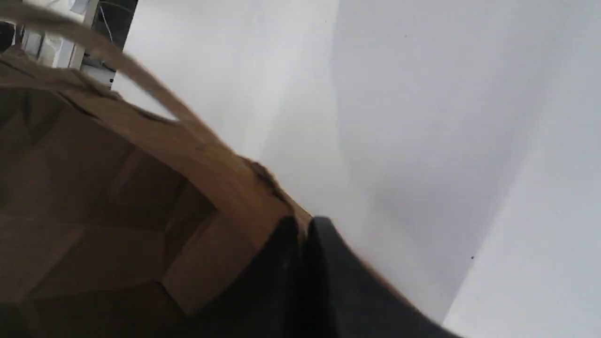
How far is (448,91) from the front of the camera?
0.348m

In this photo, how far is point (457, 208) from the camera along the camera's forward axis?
1.068 feet

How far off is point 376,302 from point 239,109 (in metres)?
0.509

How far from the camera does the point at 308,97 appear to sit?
18.52 inches

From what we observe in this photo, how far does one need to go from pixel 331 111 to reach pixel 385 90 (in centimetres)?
6.8

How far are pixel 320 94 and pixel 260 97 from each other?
0.107 metres

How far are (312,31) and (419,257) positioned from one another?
275mm

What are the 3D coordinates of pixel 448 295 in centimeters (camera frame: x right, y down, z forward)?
(10.7, 11.2, 31.9)

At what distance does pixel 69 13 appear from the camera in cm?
138.9

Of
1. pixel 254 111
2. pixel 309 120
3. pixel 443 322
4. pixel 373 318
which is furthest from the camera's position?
pixel 254 111

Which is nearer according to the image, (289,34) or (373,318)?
(373,318)

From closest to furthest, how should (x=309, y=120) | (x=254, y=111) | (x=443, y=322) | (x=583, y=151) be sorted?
1. (x=583, y=151)
2. (x=443, y=322)
3. (x=309, y=120)
4. (x=254, y=111)

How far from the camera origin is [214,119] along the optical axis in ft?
2.007

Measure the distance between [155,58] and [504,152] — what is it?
0.684 m

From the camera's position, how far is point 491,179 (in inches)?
12.23

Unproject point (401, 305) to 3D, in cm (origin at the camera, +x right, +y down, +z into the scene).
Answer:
(1.6, 2.7, 7.1)

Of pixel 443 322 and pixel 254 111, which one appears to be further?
pixel 254 111

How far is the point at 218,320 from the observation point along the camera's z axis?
0.065 metres

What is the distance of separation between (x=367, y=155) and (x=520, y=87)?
14.0 centimetres

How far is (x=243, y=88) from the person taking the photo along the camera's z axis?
22.44 inches

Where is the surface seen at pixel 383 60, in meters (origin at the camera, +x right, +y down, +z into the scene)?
(0.074, -0.080, 0.403)

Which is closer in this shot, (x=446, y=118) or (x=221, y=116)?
(x=446, y=118)

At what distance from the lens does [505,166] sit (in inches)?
12.03
